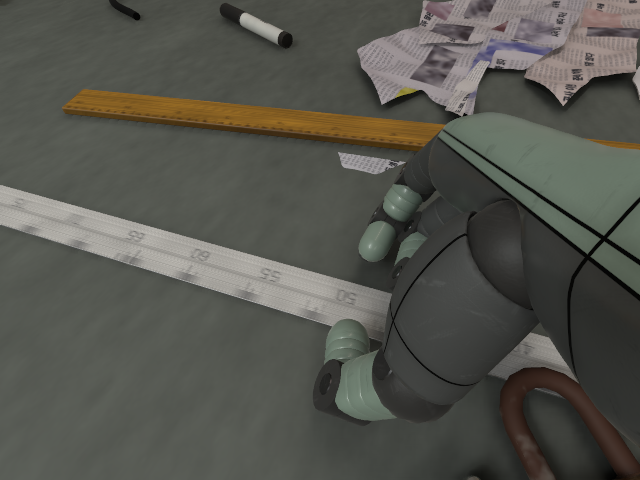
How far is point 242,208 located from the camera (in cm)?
26.2

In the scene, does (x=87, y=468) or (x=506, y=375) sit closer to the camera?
(x=87, y=468)

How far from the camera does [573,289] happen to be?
2.53 inches

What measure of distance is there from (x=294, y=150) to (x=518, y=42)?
329mm

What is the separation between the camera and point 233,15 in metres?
0.463

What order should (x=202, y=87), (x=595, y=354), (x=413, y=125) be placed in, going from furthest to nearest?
(x=202, y=87) → (x=413, y=125) → (x=595, y=354)

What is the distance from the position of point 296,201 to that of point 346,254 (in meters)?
0.061

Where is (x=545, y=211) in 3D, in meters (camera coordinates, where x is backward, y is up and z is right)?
(-0.074, 0.006, 0.048)

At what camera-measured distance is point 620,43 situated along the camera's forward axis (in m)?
0.433

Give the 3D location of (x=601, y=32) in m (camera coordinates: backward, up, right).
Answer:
(-0.451, 0.265, 0.359)

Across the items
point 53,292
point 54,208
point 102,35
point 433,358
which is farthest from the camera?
point 102,35

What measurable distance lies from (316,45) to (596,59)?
329 mm

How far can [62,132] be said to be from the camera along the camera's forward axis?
321 mm

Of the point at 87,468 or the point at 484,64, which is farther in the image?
the point at 484,64

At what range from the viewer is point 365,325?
20.2 cm

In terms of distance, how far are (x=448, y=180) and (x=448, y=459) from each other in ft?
0.425

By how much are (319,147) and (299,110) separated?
0.051 metres

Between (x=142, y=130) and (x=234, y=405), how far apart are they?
0.263 m

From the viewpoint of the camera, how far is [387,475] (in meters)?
0.159

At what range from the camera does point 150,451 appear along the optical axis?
16.4cm

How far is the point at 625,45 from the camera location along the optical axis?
429mm

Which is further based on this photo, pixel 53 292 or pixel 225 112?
pixel 225 112

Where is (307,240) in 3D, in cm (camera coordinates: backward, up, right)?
(-24.4, 0.0, -0.9)
